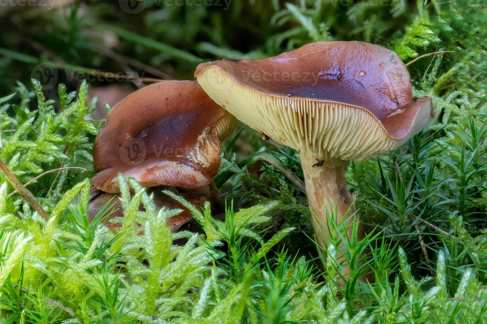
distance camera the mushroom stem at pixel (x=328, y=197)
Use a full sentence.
The distance between the lens and the mushroom stem at pixel (x=328, y=197) is 7.3 inches.
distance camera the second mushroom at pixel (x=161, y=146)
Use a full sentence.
The distance between the lens and the second mushroom at pixel (x=161, y=146) is 7.6 inches.
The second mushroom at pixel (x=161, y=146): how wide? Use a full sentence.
From the image, the width of the second mushroom at pixel (x=161, y=146) is estimated at 1.7 inches.
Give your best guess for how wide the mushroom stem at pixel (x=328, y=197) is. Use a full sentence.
The real width of the mushroom stem at pixel (x=328, y=197) is roughly 0.5 inches.
